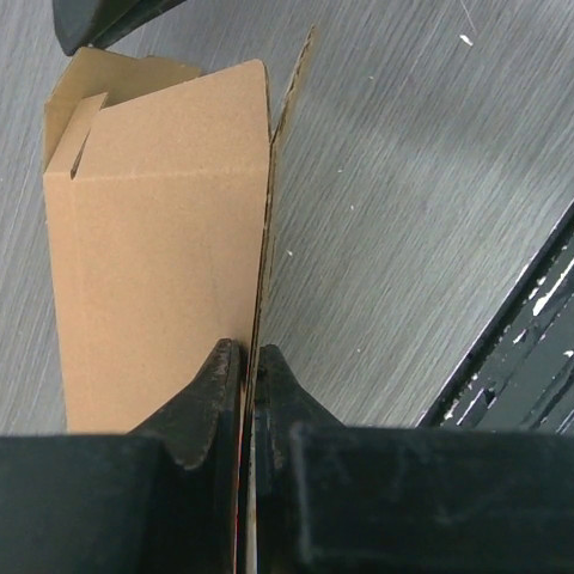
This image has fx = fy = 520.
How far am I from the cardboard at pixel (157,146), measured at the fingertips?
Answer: 7.5cm
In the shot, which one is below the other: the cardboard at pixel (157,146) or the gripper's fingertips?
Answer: the gripper's fingertips
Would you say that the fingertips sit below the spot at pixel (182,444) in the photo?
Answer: no
